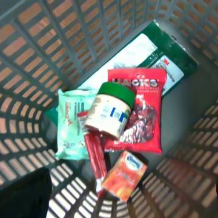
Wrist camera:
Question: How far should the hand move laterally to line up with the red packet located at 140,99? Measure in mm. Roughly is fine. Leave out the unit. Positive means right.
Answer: +14

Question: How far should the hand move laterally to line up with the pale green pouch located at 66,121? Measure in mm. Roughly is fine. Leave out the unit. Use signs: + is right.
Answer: -121

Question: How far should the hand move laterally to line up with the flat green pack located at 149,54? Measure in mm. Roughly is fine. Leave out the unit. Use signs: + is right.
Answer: +34

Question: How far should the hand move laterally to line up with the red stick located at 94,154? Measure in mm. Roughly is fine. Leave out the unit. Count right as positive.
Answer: -70

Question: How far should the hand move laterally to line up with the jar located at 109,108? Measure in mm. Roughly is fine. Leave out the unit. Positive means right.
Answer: -38

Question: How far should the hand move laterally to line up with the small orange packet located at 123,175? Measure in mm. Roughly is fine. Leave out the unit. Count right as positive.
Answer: -16

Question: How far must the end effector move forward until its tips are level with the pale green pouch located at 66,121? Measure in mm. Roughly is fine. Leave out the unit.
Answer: 241

